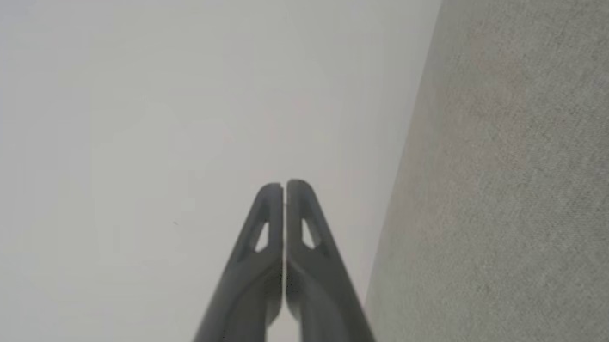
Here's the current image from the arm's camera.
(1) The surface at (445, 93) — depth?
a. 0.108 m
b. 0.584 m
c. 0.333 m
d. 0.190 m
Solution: c
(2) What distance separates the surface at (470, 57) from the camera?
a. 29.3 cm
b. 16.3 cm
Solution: a
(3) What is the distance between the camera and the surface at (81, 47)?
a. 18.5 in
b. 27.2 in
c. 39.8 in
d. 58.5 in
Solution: a
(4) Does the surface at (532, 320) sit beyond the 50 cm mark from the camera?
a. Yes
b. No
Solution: b
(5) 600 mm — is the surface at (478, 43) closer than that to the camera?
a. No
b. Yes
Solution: b
